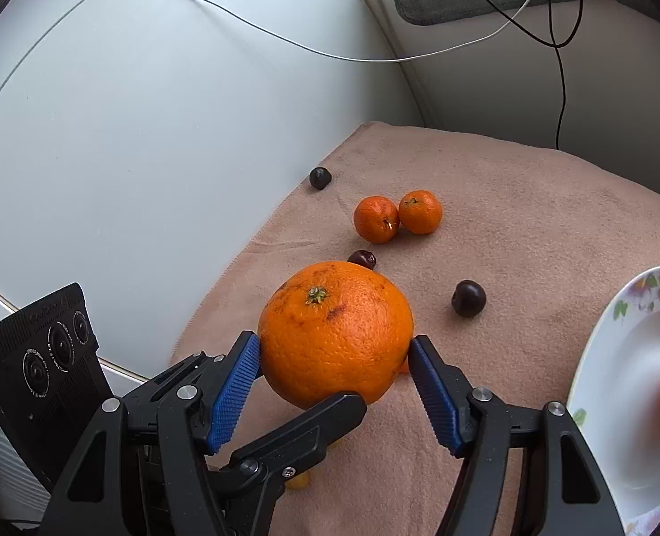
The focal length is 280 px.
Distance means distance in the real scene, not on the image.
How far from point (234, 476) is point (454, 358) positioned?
0.482 ft

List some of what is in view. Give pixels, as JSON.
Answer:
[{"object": "flower-patterned china bowl", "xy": [618, 311]}]

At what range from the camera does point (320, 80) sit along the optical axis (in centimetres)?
30.6

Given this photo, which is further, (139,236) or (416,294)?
(139,236)

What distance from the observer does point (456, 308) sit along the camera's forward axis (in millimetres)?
171

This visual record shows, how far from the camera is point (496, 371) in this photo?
0.14 meters

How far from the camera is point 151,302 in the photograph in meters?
0.28

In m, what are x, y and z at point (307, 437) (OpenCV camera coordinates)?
(-0.008, 0.059, 0.084)

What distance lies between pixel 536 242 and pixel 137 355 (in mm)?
434

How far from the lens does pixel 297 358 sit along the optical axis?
10.2 centimetres

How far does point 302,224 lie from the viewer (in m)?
0.32

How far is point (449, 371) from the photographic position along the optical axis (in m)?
0.09

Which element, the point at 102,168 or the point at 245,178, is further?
the point at 245,178

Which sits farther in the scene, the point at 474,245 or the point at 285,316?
the point at 474,245

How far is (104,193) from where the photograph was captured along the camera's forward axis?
19.9cm

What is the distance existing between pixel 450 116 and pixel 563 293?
15.18 inches

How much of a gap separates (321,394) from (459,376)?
52 mm

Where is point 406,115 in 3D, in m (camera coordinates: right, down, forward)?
(0.134, -0.269, 0.426)
